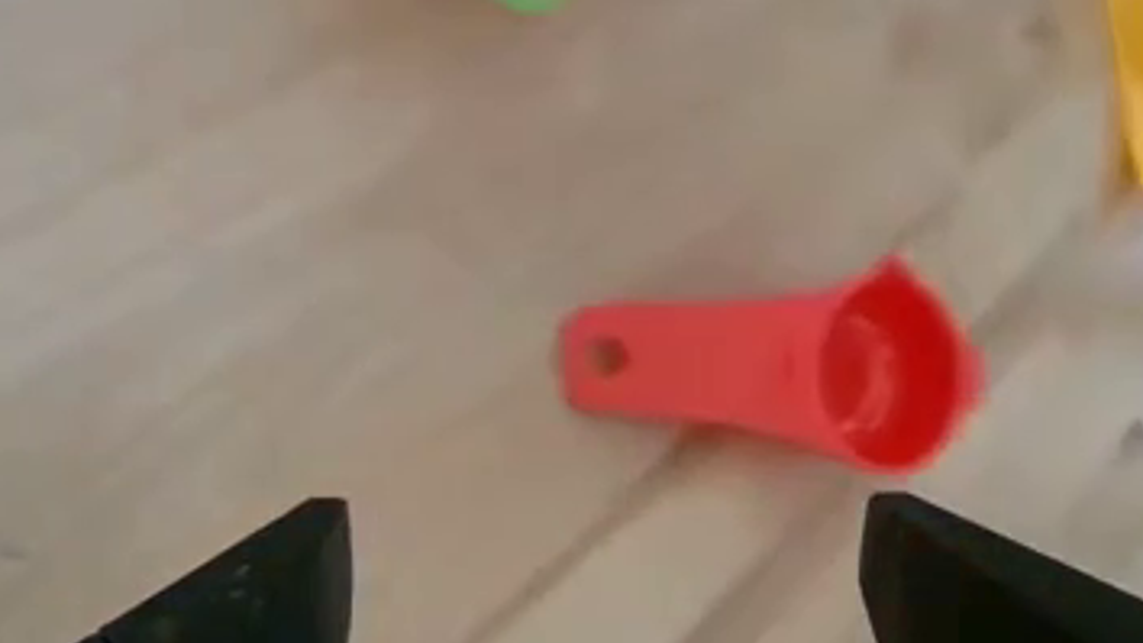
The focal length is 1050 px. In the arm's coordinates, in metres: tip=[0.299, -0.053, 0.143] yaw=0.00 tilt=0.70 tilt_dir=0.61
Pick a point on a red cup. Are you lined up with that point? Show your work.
Red cup: pixel (802, 373)
Going straight down, the gripper lands at: (176, 474)
Gap right in the image ≈ 0.167 m
Gap up in the image ≈ 0.023 m
Image right, in the arm's axes = (cos(yaw), sin(yaw)) = (cos(0.00), sin(0.00)) = (1.000, 0.000)
Image up, in the arm's axes = (-sin(yaw), cos(yaw)) = (0.000, 1.000)
Move = gap right · image right + gap up · image up = 0.167 · (1.000, 0.000) + 0.023 · (0.000, 1.000) = (0.167, 0.023) m
New position = tip + move = (0.299, -0.053) + (0.167, 0.023) = (0.466, -0.030) m
Length of the move = √(0.167² + 0.023²) = 0.169 m
Lined up (within 0.02 m)? 0.169 ≥ 0.02, so no
